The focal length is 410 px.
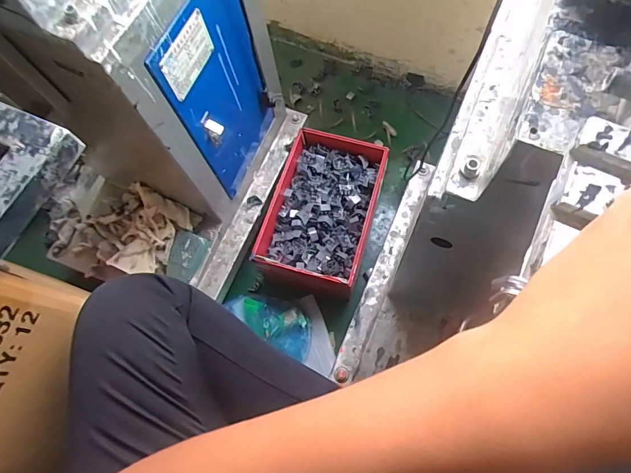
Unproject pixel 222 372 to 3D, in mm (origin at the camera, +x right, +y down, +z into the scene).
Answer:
(-100, 148, 457)

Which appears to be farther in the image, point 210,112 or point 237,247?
point 237,247

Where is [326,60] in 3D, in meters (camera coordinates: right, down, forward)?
(0.037, -0.560, 1.299)

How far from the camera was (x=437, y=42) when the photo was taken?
1092 mm

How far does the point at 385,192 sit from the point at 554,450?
1040mm

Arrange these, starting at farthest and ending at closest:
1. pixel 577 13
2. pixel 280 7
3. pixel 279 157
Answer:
pixel 280 7 → pixel 279 157 → pixel 577 13

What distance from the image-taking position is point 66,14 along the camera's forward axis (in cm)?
51.5

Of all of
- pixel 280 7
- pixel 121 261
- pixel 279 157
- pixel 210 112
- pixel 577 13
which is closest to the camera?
pixel 577 13

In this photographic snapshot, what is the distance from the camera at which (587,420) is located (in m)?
0.114

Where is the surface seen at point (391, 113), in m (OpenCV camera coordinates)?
(0.228, -0.367, 1.202)

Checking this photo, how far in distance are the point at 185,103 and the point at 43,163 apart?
0.307 metres

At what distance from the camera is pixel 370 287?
3.136ft

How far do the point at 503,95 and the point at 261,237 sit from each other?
2.096 feet

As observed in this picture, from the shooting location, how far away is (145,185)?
3.127 feet

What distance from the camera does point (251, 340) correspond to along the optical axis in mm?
486

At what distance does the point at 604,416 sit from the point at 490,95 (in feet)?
1.289

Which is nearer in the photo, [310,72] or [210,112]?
[210,112]

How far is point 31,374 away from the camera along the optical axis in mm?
491

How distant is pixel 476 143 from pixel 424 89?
35.21 inches

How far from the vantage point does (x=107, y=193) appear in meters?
1.072

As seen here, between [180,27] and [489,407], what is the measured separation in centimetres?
67.2

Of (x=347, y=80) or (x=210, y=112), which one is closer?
(x=210, y=112)

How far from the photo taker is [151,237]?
0.937m
